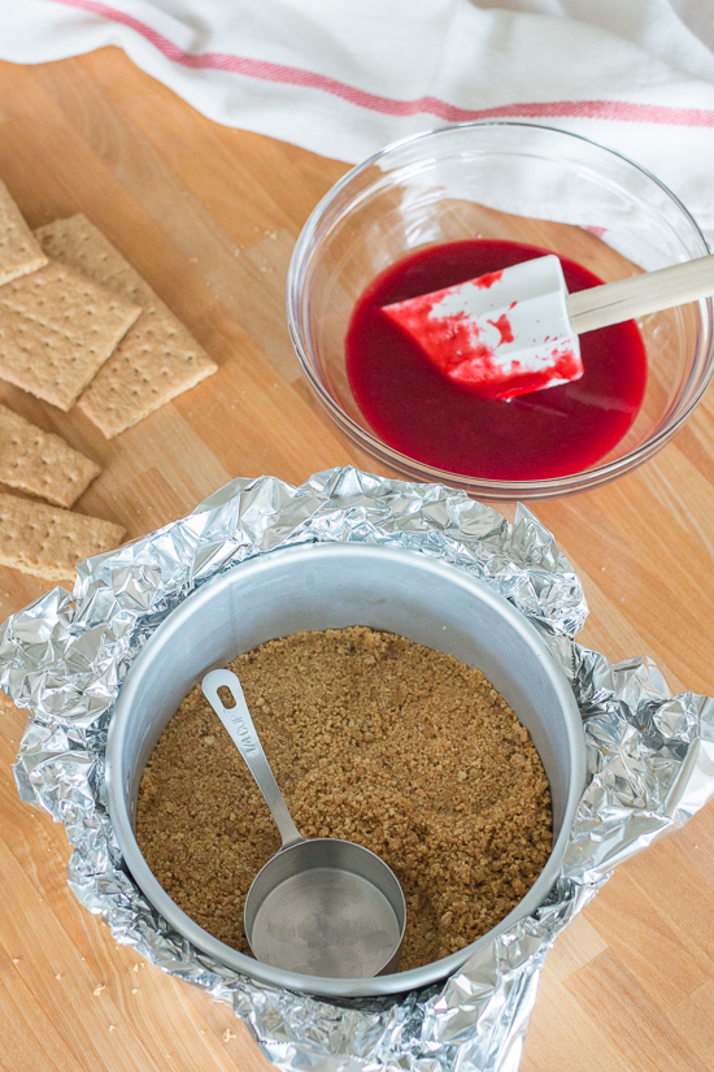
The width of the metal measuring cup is 63 mm.
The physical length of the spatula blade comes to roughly 98 mm.
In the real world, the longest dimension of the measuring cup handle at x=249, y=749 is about 84 mm.
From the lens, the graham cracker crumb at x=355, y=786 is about 665 mm away.
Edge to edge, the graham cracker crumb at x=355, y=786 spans 186 mm.
